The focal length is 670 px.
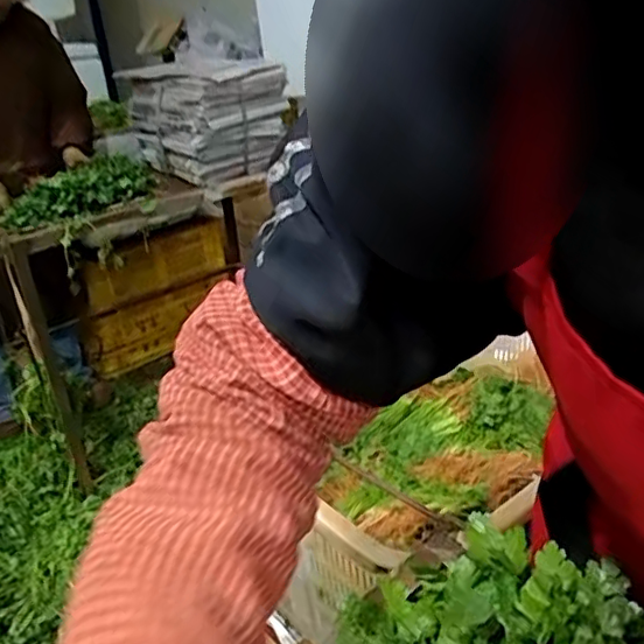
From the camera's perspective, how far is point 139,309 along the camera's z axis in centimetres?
218.8

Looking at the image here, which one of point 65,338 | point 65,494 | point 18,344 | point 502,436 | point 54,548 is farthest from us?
point 65,338

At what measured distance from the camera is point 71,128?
142.2cm

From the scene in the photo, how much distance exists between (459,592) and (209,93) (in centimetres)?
129.2

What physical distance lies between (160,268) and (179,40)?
0.64 meters

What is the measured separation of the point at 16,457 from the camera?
1.70 metres

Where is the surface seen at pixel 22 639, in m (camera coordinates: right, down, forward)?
(-0.607, 0.645, 1.353)

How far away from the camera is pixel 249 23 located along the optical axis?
2.22 m

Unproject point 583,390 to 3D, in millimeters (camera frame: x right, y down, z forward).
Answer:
(94, 24, 239)

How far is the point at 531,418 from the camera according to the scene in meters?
1.07

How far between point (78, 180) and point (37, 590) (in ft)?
2.90

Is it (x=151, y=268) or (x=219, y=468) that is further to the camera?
(x=151, y=268)

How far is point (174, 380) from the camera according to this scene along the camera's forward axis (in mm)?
362

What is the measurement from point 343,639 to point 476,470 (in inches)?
19.92

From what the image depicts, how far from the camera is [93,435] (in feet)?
5.89

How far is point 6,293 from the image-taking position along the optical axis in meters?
1.67

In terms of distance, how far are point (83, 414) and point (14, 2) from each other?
1.02m

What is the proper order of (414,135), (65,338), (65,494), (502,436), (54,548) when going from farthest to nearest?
(65,338)
(65,494)
(54,548)
(502,436)
(414,135)

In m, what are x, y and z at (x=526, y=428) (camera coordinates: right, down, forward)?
(0.322, 0.168, 1.048)

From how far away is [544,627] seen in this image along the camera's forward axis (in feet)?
1.21

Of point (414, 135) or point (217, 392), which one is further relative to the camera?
point (217, 392)

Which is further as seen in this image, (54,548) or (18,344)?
(18,344)

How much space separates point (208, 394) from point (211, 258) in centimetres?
193.9
